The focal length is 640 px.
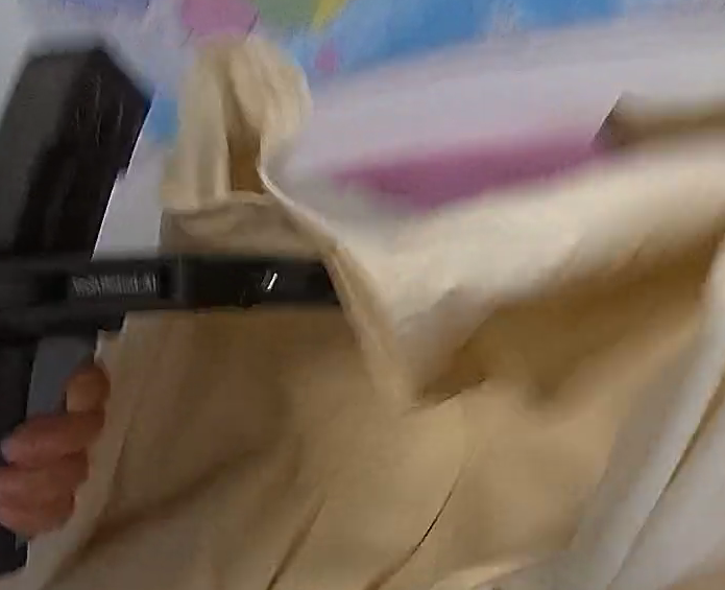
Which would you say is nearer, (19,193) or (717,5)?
(19,193)

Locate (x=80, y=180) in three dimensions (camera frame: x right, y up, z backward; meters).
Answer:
(-0.114, 0.051, -0.239)

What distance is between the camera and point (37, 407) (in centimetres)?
23.1

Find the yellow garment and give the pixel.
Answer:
[600, 516]

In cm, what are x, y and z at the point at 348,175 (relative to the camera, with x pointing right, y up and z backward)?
(-1.7, 12.3, -65.7)

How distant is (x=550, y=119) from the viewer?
50.1 cm

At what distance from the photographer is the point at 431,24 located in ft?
1.68

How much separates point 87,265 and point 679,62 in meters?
0.40

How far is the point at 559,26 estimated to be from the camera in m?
0.45

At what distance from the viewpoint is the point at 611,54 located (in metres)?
0.43

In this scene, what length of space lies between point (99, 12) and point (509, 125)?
0.57 metres

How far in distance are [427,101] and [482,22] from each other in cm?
10.1

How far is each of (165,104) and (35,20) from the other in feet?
1.02

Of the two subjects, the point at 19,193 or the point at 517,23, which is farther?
the point at 517,23

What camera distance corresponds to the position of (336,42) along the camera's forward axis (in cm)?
58.1

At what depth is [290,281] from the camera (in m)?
0.23

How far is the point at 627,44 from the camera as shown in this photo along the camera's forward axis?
0.42 metres
